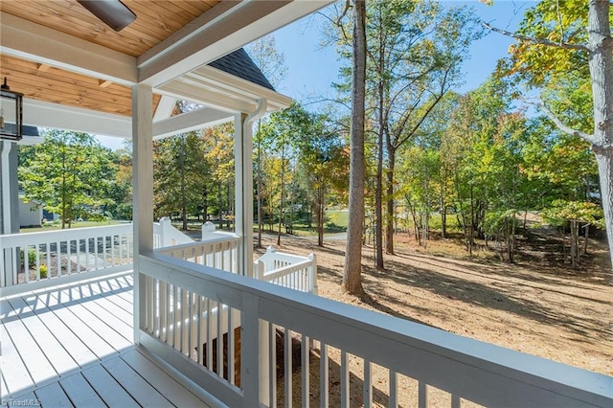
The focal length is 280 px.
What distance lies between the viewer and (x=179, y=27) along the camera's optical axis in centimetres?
184

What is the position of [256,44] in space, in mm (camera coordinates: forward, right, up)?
(11156, -2027, 6430)

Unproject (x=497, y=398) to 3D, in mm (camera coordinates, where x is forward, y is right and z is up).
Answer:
(799, 552, -563)

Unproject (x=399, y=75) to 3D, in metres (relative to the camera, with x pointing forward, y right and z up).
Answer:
(9.88, 3.34, 4.60)

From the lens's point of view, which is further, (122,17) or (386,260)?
(386,260)

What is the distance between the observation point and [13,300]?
3.42 metres

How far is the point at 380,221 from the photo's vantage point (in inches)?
373

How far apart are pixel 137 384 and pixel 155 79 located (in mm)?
2315

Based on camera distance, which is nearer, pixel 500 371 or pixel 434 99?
pixel 500 371

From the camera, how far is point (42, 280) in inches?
151

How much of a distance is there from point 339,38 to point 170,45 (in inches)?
344

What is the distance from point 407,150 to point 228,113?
10.3 meters

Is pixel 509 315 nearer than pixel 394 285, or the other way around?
pixel 509 315

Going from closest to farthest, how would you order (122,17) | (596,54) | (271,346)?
(122,17)
(271,346)
(596,54)

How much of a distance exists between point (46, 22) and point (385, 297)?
7453 mm

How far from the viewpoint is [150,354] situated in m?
2.29

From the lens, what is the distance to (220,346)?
1.87 m

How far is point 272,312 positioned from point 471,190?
12810 mm

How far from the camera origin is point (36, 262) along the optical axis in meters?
3.81

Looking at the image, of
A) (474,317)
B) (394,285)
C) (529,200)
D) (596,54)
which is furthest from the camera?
(529,200)

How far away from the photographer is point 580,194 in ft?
28.2

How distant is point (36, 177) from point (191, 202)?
22.7 feet

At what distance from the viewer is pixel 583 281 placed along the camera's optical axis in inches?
347
